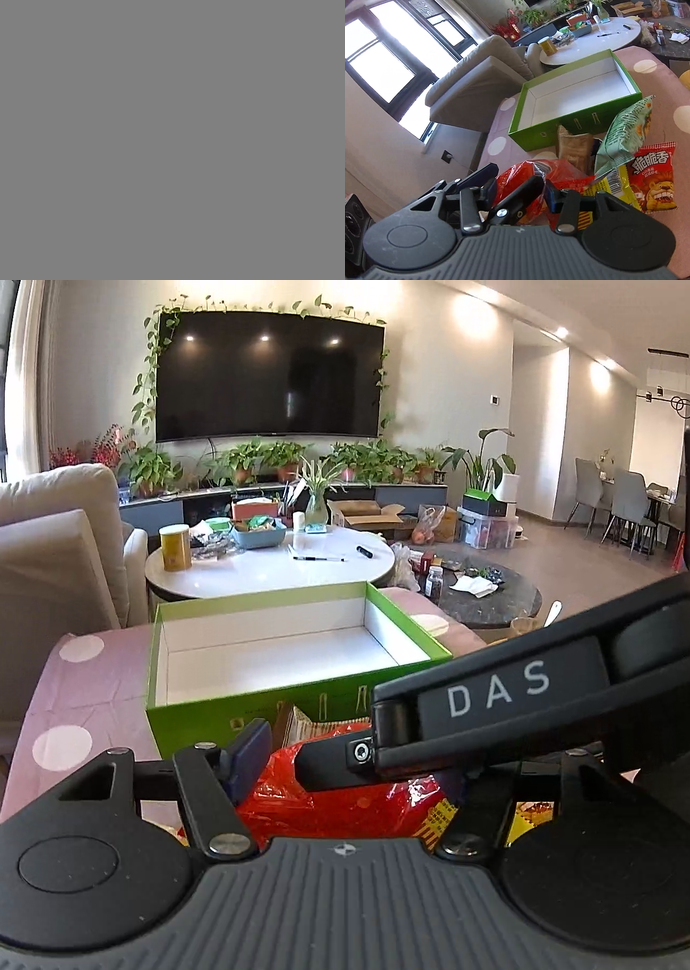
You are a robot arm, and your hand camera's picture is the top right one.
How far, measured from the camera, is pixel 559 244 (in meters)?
0.046

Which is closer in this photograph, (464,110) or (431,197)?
(431,197)

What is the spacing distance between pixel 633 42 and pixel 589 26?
0.394 metres

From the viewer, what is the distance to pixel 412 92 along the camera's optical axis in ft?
3.600

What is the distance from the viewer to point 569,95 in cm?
40.5

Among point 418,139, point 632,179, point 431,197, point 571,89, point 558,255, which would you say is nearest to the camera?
point 558,255

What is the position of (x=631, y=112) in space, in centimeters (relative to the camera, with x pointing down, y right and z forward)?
(-4.0, 14.5, 16.9)

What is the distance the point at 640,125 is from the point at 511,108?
44.8 centimetres

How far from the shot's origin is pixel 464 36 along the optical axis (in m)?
1.909

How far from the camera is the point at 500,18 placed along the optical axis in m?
1.930

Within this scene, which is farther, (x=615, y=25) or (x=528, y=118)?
(x=615, y=25)

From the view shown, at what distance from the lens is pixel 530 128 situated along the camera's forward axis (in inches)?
12.44

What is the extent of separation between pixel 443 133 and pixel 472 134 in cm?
32.6

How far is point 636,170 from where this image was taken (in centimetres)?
17.7

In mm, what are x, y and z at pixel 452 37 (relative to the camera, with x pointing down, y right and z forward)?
(-1464, -931, 1728)

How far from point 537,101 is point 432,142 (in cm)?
95.3

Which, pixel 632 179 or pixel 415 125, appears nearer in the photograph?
pixel 632 179

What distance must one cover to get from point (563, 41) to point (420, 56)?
4.631ft

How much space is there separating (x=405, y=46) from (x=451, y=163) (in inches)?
48.93

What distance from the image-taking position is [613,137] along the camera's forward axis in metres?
0.167

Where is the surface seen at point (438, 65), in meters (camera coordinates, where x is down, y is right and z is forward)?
(-0.861, -0.903, 1.471)

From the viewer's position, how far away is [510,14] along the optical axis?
1.782 meters

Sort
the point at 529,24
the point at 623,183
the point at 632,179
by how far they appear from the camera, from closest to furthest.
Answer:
the point at 623,183, the point at 632,179, the point at 529,24
